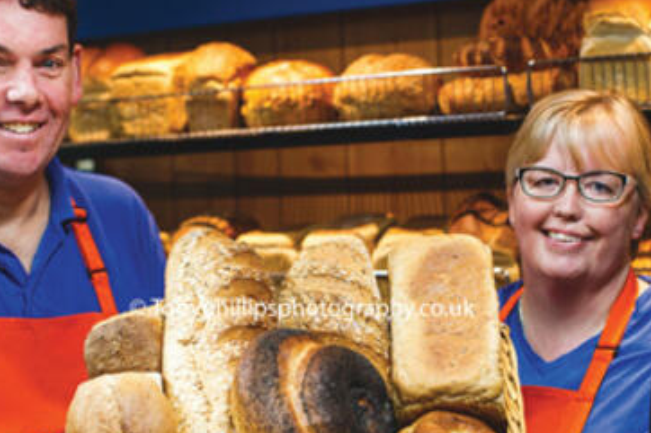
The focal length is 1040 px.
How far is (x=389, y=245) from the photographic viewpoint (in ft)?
10.3

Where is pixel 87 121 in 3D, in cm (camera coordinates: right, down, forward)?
(-82, -33, 360)

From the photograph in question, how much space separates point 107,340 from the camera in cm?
131

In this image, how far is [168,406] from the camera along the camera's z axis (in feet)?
3.99

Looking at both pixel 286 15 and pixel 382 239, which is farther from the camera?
pixel 286 15

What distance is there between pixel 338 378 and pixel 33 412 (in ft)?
2.15

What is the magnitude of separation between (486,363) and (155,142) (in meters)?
2.32

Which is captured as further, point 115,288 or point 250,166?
point 250,166

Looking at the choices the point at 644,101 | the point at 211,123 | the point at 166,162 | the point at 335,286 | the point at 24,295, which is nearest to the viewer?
the point at 335,286

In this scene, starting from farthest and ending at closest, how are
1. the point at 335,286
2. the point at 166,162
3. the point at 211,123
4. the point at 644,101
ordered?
the point at 166,162, the point at 211,123, the point at 644,101, the point at 335,286

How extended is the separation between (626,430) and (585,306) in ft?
0.72

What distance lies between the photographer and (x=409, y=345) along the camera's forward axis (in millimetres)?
1311

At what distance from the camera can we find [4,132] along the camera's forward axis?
1601 mm

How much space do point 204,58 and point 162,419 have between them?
2443 mm

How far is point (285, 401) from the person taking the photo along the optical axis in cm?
118

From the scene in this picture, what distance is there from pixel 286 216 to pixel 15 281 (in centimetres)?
220

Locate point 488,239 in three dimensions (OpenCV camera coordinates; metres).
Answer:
(0.48, 0.07, 3.07)

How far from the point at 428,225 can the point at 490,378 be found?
2.01m

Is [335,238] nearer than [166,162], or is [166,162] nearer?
[335,238]

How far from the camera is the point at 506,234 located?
307cm

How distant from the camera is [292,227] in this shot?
353cm

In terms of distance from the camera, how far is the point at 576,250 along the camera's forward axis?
1620 millimetres

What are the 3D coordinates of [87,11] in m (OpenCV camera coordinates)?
(-0.93, -0.80, 4.12)
